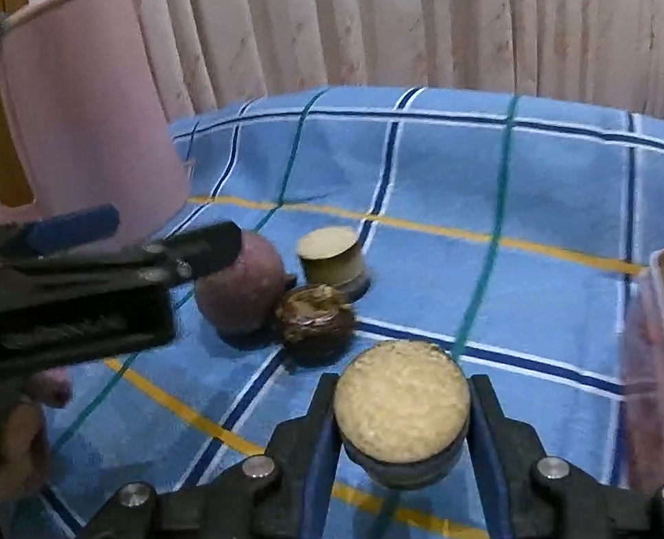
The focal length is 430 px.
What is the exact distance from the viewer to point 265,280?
19.0 cm

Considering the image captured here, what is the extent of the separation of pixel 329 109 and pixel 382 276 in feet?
0.488

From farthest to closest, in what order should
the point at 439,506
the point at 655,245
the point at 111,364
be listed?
the point at 111,364 > the point at 655,245 > the point at 439,506

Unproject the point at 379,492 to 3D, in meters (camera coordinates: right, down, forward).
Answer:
(0.015, 0.080, 0.136)

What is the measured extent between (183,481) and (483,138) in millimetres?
246

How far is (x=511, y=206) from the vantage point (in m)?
0.228

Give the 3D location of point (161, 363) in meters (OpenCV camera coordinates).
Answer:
(-0.091, 0.048, 0.207)

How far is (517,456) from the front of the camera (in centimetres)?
7.6

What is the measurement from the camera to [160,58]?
74.8cm

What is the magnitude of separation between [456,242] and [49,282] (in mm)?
202

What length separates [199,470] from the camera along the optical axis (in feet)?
0.510

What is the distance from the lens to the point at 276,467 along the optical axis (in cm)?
7.7

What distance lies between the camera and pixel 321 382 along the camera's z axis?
113 mm

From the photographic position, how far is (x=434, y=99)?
0.273 metres

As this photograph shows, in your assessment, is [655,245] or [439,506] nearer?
[439,506]

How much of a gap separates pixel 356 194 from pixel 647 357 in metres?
0.203

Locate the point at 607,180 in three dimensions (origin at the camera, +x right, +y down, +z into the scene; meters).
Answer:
(0.154, -0.052, 0.199)

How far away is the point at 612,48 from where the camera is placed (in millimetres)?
1330

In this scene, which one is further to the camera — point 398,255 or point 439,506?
point 398,255

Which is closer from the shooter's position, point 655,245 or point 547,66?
point 655,245

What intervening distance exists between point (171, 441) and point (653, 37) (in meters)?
2.318

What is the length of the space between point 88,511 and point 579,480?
0.188 metres

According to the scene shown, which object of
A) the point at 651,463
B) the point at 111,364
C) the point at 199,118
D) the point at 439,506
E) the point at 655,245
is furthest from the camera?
the point at 199,118
